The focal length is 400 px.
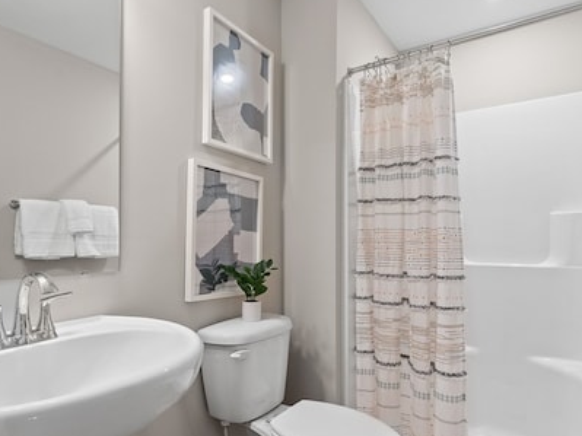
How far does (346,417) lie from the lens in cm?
140

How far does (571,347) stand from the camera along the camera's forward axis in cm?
200

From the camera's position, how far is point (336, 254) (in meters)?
1.78

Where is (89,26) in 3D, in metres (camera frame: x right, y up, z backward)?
(-0.60, 0.57, -1.21)

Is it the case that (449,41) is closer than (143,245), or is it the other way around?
(143,245)

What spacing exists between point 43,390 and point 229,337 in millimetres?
609

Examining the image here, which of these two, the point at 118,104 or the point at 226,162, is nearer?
the point at 118,104

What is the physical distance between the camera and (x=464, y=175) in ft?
7.95

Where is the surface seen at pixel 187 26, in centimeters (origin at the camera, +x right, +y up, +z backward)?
(-39, 71, -153)

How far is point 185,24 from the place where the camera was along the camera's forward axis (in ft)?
4.99

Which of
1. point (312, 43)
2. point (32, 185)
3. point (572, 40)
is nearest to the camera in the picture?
point (32, 185)

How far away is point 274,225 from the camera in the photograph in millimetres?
1913

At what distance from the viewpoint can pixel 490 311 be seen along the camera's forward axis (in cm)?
222

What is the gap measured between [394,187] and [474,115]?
1.09 meters

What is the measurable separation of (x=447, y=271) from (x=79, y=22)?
1.49 metres

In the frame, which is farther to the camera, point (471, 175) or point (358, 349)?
point (471, 175)

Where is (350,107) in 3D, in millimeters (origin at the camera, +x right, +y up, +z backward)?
(271, 501, -1862)

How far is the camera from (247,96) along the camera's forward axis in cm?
176

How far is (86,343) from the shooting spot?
3.20 ft

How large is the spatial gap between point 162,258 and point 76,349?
46 cm

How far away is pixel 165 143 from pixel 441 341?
50.1 inches

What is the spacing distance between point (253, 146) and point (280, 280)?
64cm

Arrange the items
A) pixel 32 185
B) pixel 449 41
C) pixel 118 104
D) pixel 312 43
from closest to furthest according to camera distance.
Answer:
pixel 32 185 < pixel 118 104 < pixel 449 41 < pixel 312 43
